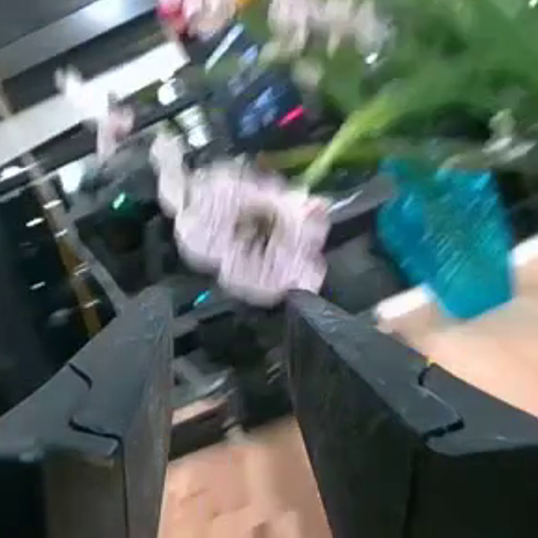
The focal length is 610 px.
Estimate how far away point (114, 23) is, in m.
3.492
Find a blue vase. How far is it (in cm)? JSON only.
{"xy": [443, 226], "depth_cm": 44.1}
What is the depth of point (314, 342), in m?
0.086
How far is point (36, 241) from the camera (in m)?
3.578
